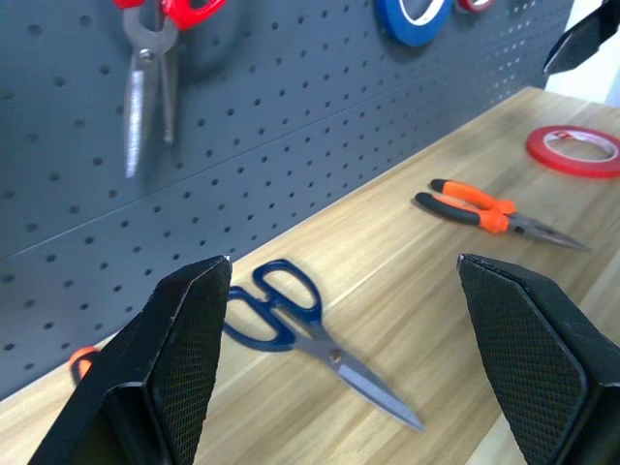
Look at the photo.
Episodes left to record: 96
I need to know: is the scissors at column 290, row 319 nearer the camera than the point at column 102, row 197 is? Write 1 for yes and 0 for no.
0
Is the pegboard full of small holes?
Yes, it is.
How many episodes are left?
There are 96 episodes left to record.
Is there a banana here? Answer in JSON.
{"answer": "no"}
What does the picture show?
A gripper's black fingers reach over a wooden work surface with blue-handled scissors, orange and black pliers and red tape, beside a dark pegboard hung with red-handled scissors and rolls of tape.
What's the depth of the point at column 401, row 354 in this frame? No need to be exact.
27 cm
